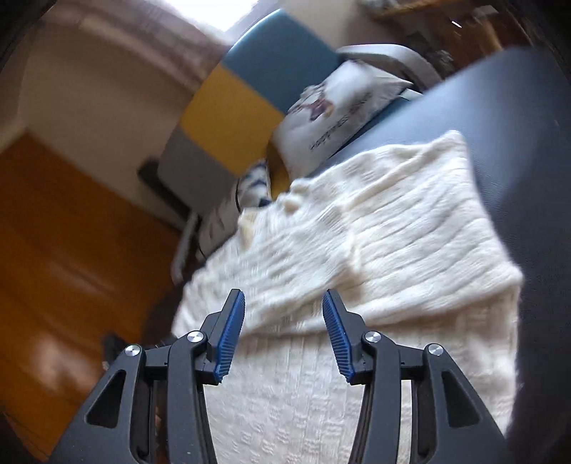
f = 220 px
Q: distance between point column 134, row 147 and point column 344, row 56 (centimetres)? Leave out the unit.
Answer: 139.1
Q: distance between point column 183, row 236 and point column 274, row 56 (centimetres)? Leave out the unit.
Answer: 99.0
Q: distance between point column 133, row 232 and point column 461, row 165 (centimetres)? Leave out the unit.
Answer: 181.2
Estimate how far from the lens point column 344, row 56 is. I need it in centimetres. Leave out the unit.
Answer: 62.1
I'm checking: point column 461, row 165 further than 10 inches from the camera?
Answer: no
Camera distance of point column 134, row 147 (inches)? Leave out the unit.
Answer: 46.2
